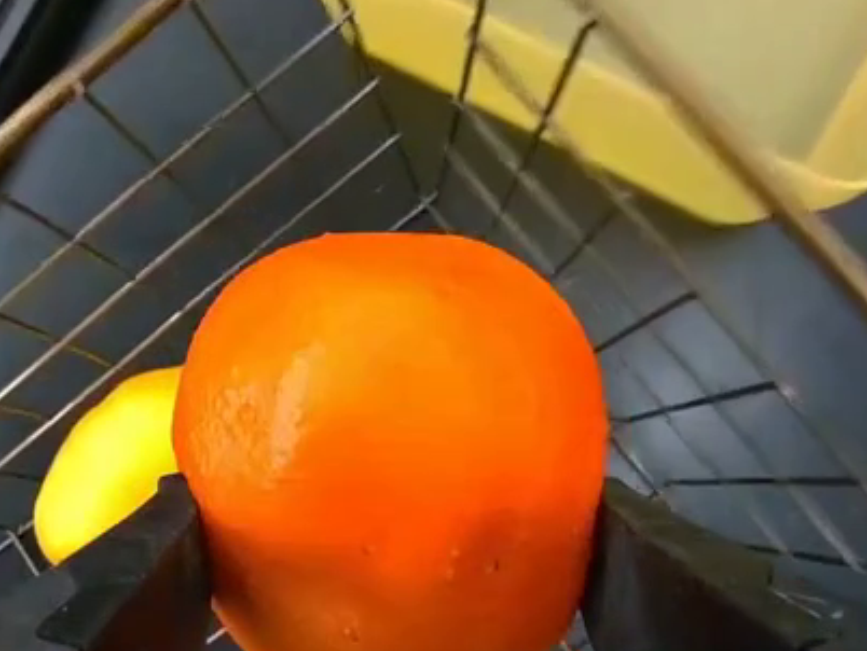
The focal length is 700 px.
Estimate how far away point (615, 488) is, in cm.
10.0
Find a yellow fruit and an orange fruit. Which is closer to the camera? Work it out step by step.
Yellow fruit: pixel (113, 462), depth ~ 20.4 cm
Orange fruit: pixel (391, 423), depth ~ 8.4 cm
Comparison: 8.4 < 20.4
Answer: orange fruit
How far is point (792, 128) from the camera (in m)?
0.23
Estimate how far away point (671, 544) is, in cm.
8.0
